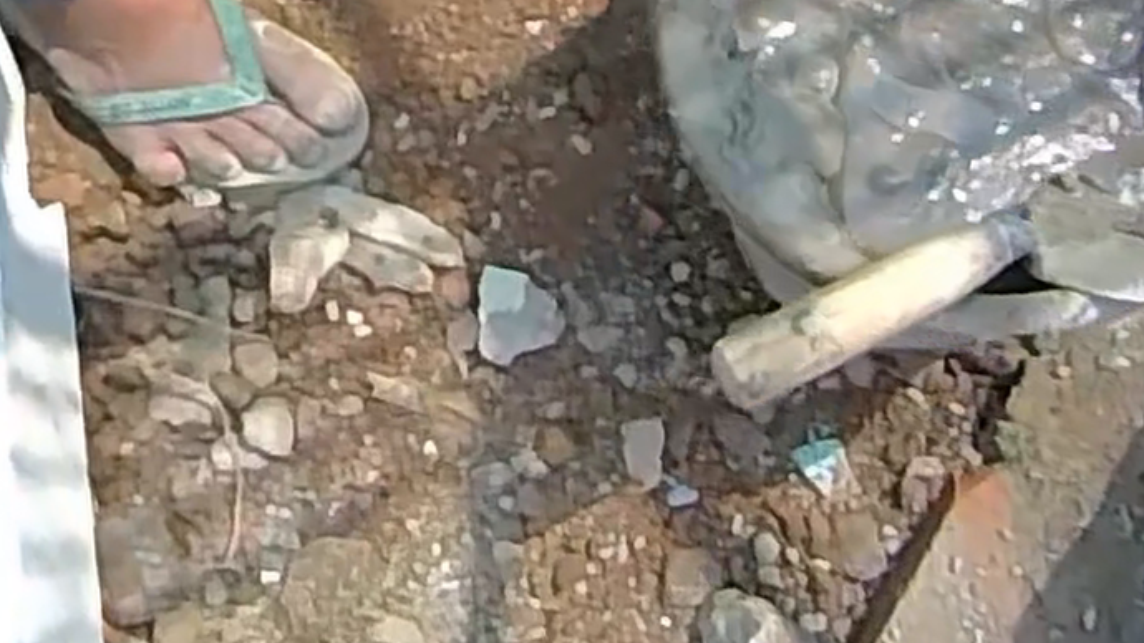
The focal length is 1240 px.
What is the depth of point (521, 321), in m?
0.720
